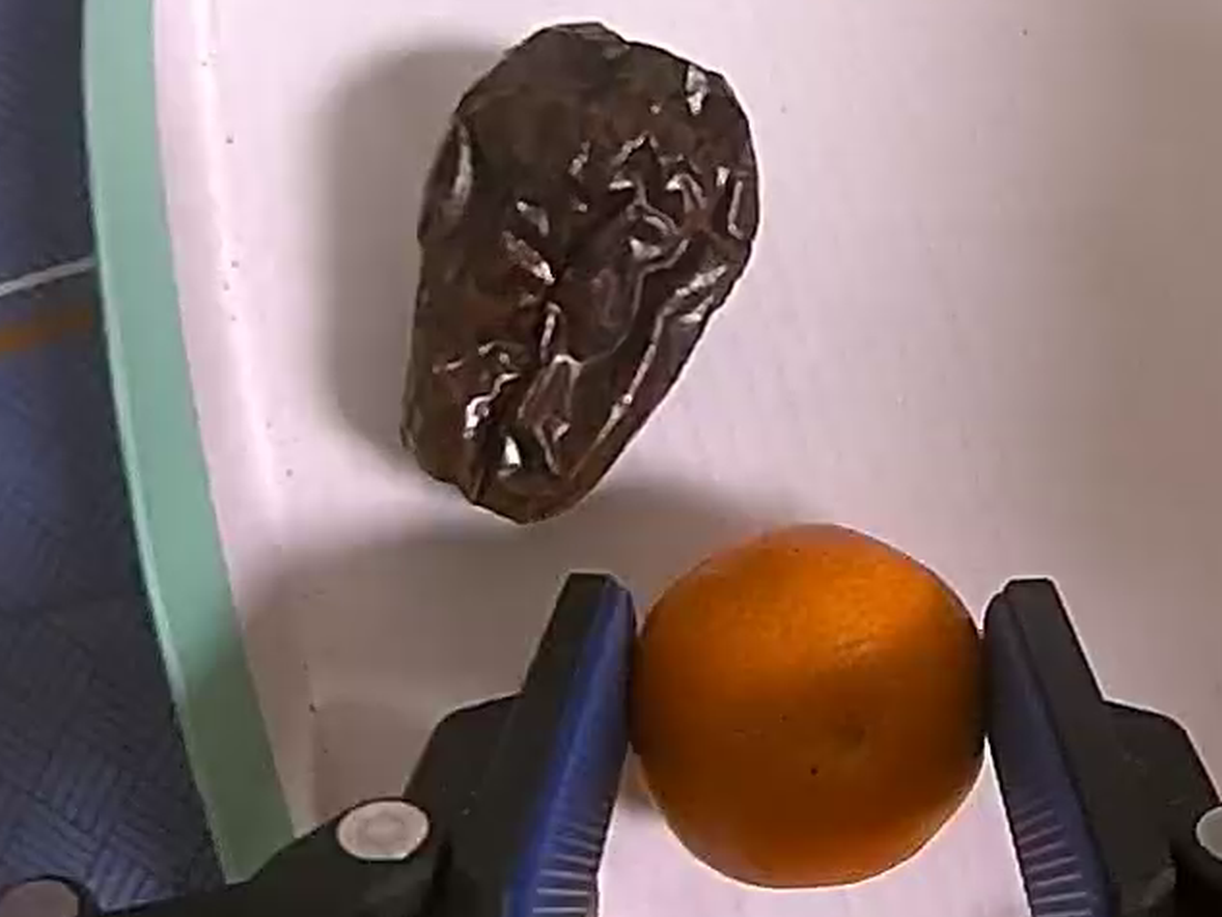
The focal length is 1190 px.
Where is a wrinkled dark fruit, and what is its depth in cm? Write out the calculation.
Pixel: (578, 269)
Edge pixels: (469, 503), (659, 46)
Size in the image = √((659 - 469)² + (503 - 46)²) = 495 px
Physical size ≈ 5.4 cm
Depth = focal length × physical size / size in the image = 1190 × 5.4 / 495 = 13.0 cm
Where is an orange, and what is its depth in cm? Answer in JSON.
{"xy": [807, 722], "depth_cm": 10.6}
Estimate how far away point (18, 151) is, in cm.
14.0
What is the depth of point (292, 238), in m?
0.14
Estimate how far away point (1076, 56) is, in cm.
17.7
